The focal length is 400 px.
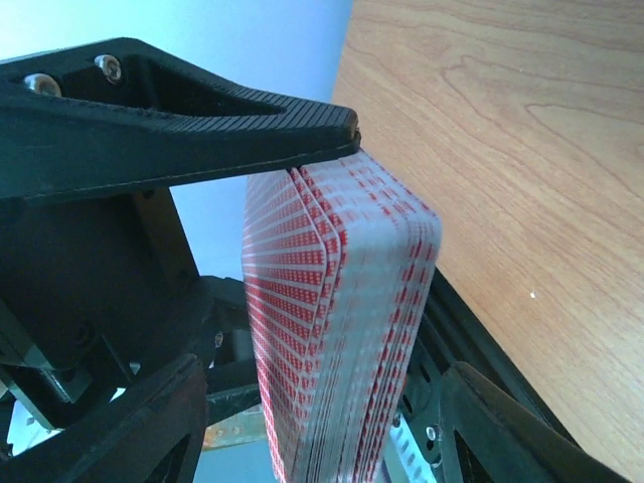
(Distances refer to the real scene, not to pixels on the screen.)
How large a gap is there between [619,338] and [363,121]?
0.29 meters

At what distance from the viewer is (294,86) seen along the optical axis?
0.49 meters

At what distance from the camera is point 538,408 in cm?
20.9

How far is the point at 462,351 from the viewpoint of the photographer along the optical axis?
268 mm

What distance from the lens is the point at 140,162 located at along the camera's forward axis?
73 mm

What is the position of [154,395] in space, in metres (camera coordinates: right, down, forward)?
(-0.030, 0.027, 0.069)

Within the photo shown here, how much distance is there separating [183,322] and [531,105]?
0.20 m

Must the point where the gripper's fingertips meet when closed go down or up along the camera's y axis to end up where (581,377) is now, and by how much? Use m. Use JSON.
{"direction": "down", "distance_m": 0.031}

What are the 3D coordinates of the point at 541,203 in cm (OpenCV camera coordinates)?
(11.5, -1.9, 20.5)

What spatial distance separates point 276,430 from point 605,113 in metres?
0.19

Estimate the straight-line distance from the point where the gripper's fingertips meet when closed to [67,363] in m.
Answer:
0.07

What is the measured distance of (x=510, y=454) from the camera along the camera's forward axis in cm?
6.0

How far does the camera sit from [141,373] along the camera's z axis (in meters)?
0.13

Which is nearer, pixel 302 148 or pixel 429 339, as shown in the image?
pixel 302 148

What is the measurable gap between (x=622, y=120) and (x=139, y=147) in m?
0.19

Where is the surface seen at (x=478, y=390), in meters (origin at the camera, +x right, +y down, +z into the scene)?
(0.030, 0.029, 0.075)

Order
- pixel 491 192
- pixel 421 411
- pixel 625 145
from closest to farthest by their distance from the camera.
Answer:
pixel 625 145
pixel 491 192
pixel 421 411

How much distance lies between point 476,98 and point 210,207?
41.4cm

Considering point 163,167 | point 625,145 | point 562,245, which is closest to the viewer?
point 163,167

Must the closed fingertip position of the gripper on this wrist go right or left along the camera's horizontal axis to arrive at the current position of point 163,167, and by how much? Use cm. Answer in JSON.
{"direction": "left", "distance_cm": 3.1}

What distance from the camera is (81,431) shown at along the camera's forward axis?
0.06m

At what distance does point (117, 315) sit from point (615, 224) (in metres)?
0.20

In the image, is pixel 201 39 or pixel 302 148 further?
pixel 201 39

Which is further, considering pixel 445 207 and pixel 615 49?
pixel 445 207

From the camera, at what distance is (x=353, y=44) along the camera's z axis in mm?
413

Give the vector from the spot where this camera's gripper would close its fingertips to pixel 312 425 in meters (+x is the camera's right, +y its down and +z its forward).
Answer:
(-0.003, 0.000, -0.024)

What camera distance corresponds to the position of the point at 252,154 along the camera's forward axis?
0.08m
